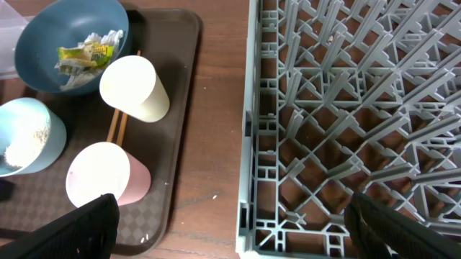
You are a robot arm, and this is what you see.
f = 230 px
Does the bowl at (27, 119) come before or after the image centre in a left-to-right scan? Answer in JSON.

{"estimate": "before"}

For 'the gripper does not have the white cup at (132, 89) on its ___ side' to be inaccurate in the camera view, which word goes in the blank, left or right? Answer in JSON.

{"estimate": "left"}

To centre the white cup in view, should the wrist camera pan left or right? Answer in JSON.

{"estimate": "left"}

